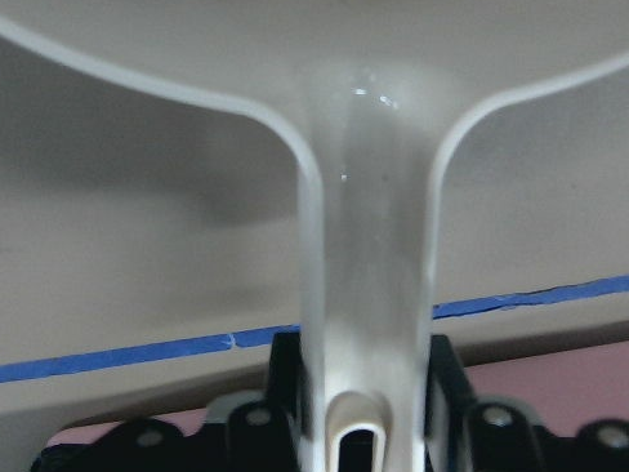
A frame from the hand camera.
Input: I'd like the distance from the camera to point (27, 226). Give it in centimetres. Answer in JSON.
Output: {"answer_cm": 18.4}
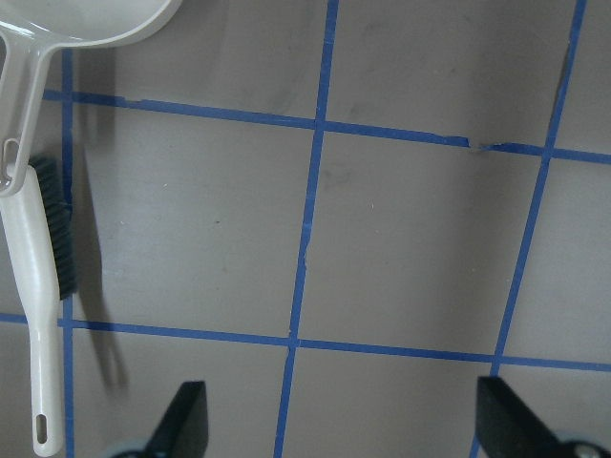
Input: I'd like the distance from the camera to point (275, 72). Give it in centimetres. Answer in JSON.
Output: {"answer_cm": 42.3}
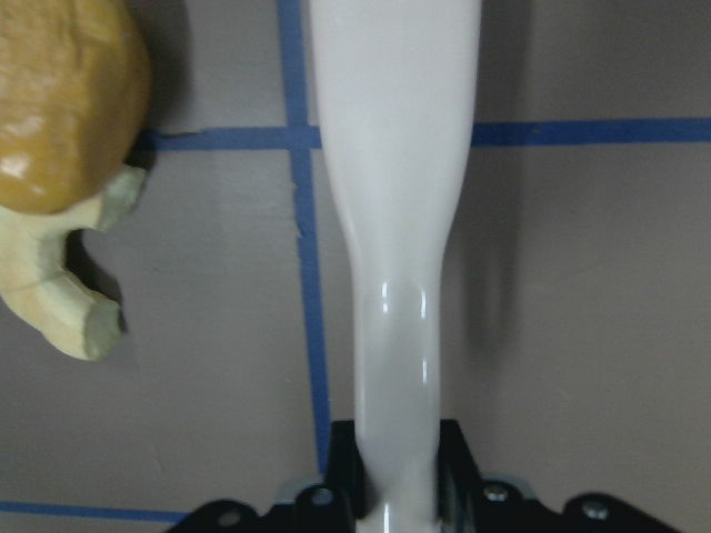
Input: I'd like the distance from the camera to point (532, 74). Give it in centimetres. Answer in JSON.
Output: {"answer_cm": 20.5}
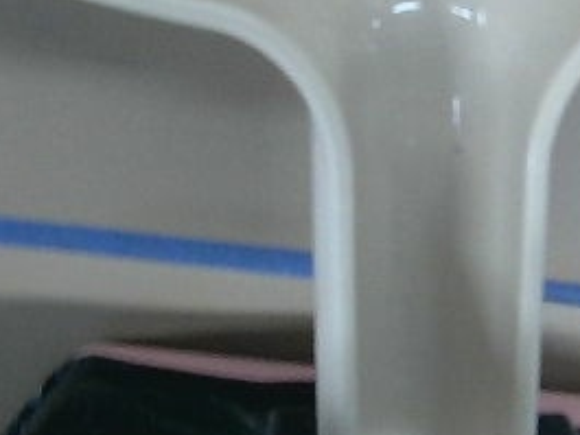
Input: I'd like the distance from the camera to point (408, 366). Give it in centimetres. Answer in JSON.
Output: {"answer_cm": 14.5}
